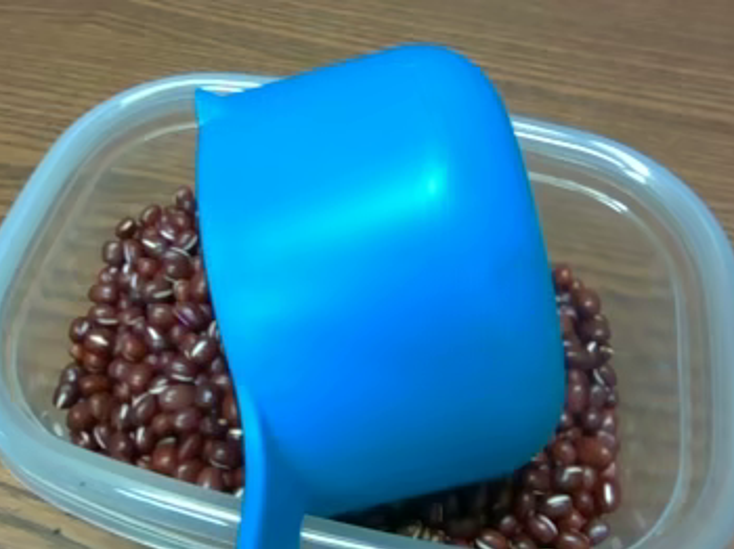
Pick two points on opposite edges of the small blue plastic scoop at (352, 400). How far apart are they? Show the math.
Actual size ≈ 5.3 cm
Edge pixels: (240, 400), (560, 400)
Apparent size = 560 − 240 = 320 px
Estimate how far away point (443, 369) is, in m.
0.105
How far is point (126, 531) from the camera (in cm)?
12.8
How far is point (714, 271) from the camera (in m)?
0.140
